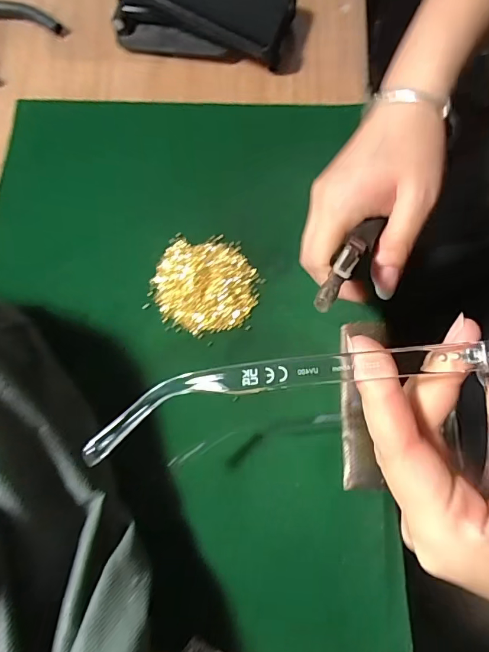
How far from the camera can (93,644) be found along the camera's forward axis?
214 millimetres

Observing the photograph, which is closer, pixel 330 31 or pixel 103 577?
pixel 103 577

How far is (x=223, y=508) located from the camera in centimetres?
30.1

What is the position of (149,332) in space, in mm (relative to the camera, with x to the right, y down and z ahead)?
(-69, 8, 337)

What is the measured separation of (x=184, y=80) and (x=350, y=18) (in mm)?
160

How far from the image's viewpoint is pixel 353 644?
0.262 m

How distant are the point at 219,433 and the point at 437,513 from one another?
19.7 cm

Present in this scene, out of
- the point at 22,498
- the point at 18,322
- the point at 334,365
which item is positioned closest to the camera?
the point at 334,365

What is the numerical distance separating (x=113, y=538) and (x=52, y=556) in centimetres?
3.3

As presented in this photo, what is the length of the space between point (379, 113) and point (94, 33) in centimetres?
31.2

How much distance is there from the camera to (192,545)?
0.291m

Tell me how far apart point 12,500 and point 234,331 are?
0.574 feet

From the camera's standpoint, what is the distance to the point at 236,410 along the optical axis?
0.319m

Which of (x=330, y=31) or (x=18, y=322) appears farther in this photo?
(x=330, y=31)

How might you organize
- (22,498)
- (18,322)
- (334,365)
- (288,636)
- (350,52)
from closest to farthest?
(334,365) < (22,498) < (288,636) < (18,322) < (350,52)

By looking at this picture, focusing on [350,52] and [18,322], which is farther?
[350,52]

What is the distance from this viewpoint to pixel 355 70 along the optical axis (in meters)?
0.389

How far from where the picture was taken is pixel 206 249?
34.8 centimetres

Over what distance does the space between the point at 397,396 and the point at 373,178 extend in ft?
0.431

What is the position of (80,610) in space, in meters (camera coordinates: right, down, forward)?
(-0.083, 0.147, 0.222)

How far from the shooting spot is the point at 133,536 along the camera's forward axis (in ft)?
0.836

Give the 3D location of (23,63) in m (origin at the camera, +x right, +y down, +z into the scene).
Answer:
(-0.195, -0.231, 0.423)

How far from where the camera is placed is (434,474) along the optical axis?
136mm
